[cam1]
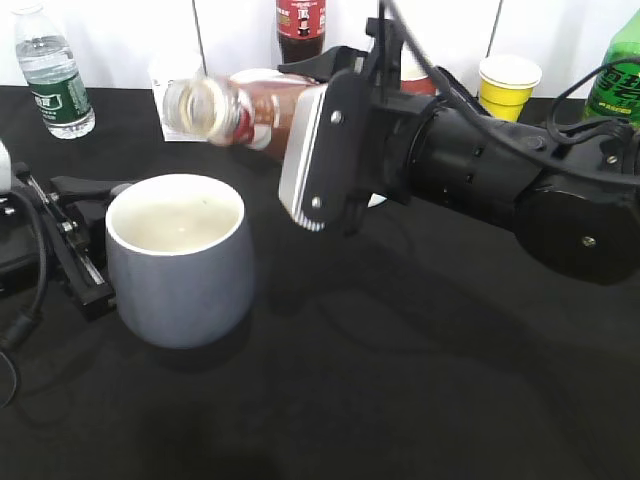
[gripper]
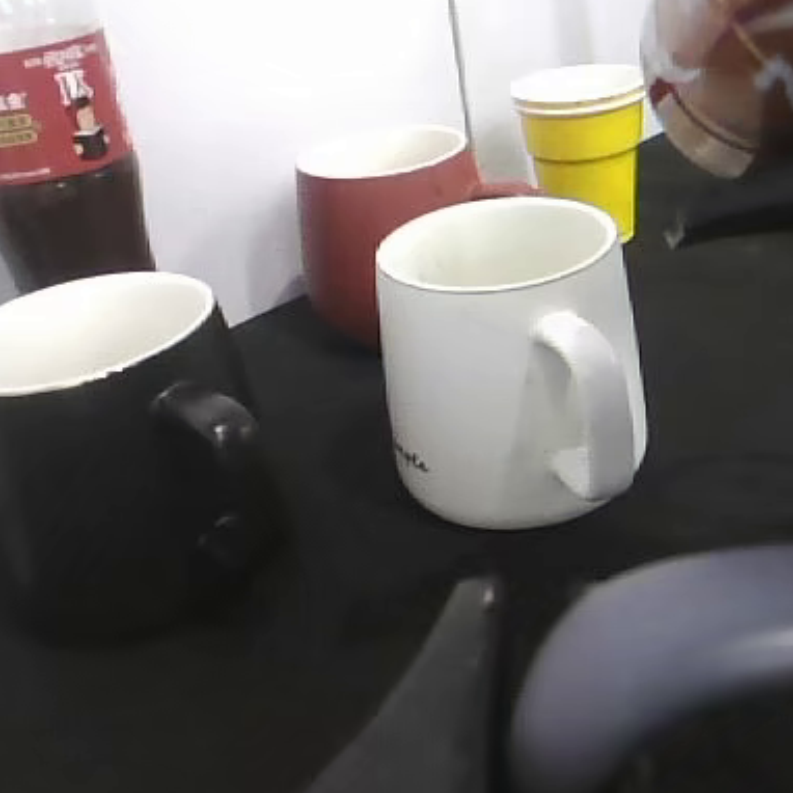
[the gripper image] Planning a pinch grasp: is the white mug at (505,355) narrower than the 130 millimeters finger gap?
Yes.
